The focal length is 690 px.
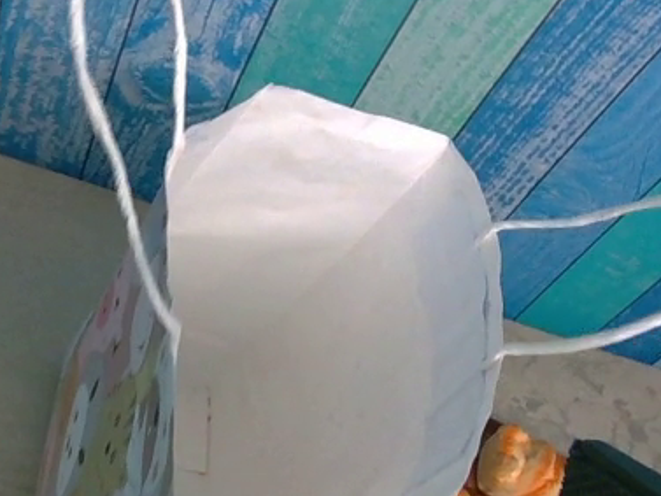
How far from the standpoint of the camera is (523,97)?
0.58 m

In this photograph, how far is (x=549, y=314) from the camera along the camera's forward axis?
2.505ft

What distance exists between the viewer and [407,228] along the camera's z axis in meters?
0.35

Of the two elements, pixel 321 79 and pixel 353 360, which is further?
pixel 321 79

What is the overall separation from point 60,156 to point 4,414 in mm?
253

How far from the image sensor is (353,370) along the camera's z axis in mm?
361

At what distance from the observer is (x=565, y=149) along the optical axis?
61.7cm

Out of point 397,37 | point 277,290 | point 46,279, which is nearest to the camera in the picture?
point 277,290

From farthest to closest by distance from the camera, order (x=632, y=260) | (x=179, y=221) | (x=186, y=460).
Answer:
(x=632, y=260) → (x=186, y=460) → (x=179, y=221)

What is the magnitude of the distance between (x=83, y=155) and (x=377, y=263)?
339 mm

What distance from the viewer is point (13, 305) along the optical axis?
0.47 meters

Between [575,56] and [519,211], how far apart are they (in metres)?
0.16

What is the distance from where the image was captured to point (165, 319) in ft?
0.59

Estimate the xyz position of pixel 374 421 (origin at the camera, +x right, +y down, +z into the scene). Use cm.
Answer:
(2.0, 8.2, 33.1)

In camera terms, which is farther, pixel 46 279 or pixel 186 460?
pixel 46 279

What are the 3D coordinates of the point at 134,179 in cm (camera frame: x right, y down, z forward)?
(-17.9, -6.2, 60.7)

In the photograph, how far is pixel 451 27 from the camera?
1.740 ft

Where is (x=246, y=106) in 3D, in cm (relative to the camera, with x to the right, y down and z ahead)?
(-3.6, -6.0, 28.6)

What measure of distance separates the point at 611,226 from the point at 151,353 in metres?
0.56

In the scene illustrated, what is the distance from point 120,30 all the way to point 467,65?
0.27m

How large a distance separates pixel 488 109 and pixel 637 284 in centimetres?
28.2

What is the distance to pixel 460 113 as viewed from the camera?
0.58 m

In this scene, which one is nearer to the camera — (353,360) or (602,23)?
(353,360)
